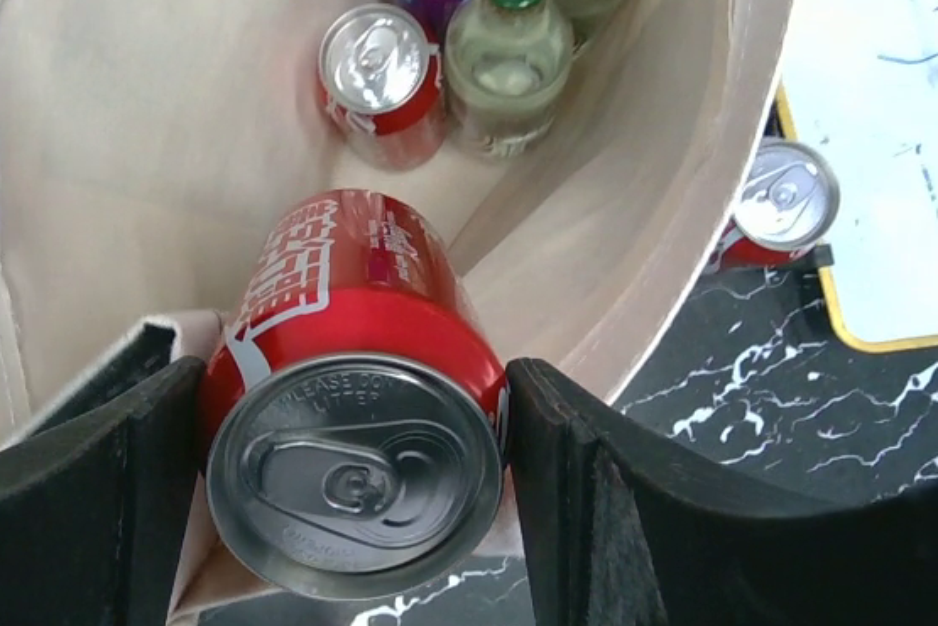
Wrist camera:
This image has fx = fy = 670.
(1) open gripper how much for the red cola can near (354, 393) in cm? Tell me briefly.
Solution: 5.8 cm or so.
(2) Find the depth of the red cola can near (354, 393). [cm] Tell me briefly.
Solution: Roughly 11.7 cm.
